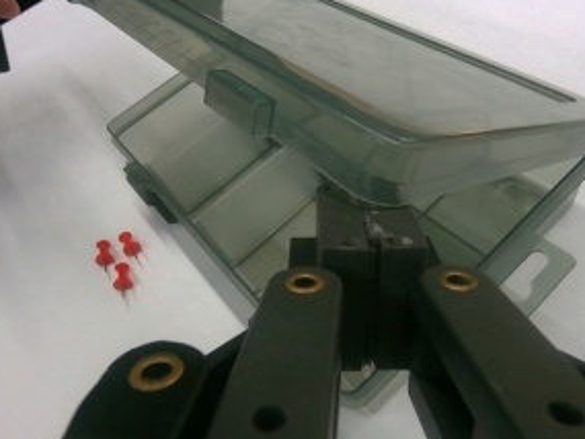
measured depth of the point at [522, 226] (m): 0.145
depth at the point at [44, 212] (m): 0.287
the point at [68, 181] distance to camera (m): 0.297
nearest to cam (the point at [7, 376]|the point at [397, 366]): point at [397, 366]
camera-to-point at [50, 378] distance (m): 0.218
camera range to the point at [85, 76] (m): 0.368
